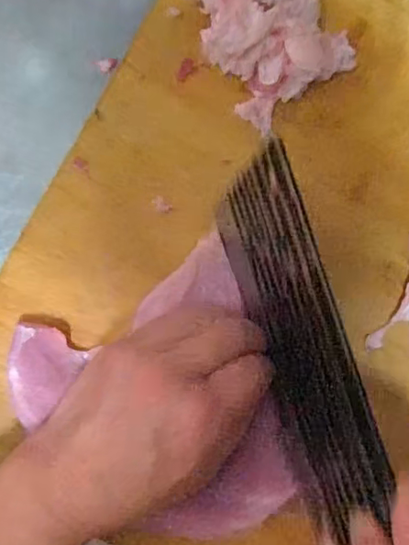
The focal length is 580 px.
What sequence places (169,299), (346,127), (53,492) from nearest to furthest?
1. (53,492)
2. (169,299)
3. (346,127)

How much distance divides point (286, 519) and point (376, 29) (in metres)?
0.29

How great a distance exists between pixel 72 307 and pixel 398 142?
0.21 metres

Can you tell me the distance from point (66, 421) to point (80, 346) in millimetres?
53

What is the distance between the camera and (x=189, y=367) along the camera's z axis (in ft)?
0.83

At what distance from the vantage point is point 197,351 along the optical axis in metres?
0.26

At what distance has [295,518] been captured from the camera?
0.30 metres

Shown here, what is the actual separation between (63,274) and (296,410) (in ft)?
0.47

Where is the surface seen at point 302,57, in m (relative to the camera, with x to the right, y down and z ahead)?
(0.052, -0.114, 0.319)

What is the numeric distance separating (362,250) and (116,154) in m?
0.15

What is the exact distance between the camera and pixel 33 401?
0.945 ft

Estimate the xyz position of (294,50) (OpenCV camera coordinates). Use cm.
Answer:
(4.8, -11.7, 31.7)

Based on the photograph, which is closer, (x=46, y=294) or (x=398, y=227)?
(x=46, y=294)

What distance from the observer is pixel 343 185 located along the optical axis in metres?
0.34

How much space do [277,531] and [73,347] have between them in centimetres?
14.8

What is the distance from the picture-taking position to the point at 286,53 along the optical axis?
319 mm

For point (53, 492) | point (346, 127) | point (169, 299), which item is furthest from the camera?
point (346, 127)

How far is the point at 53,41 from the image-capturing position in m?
0.36

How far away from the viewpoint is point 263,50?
1.052ft

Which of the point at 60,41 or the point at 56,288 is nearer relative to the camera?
the point at 56,288

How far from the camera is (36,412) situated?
288 millimetres

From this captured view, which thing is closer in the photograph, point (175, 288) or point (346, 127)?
point (175, 288)

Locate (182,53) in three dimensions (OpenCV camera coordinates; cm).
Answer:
(-1.1, -12.0, 33.3)
